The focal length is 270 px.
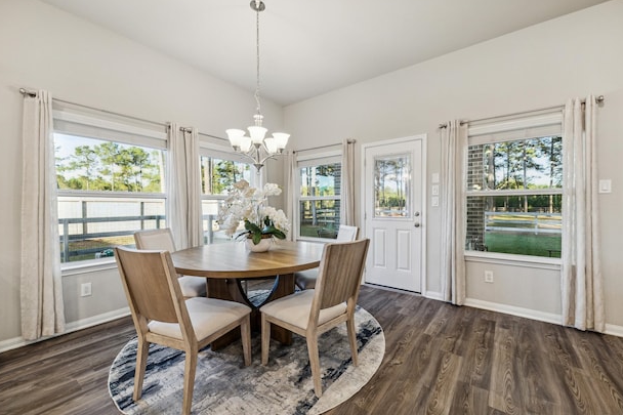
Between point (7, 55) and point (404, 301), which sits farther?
point (404, 301)

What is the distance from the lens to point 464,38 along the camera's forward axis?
2.84m

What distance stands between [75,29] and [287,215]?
126 inches

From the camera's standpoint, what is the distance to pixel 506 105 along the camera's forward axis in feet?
9.16

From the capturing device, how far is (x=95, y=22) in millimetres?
2613

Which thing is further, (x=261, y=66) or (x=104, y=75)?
(x=261, y=66)

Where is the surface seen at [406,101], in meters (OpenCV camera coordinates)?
(1.23, -1.36, 3.45)

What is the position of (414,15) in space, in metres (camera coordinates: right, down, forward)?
(0.96, -1.78, 2.48)

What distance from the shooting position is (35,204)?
7.30ft

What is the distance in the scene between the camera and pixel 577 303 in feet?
7.79

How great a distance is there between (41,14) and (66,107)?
754mm

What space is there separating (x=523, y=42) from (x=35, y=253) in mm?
4873

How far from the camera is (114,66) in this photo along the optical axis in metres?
2.76

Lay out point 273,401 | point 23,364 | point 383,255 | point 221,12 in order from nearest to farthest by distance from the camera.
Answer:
point 273,401 < point 23,364 < point 221,12 < point 383,255

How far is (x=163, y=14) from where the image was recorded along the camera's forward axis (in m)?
2.50

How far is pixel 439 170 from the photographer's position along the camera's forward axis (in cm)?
319

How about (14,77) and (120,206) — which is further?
(120,206)

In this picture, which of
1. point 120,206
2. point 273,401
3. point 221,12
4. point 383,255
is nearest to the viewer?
point 273,401

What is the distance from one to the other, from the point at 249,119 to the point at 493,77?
315 cm

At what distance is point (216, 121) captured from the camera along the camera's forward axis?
370 centimetres

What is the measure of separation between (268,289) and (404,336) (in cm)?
183

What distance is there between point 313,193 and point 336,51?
210cm

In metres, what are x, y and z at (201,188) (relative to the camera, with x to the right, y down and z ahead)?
(-1.45, -0.26, 3.55)
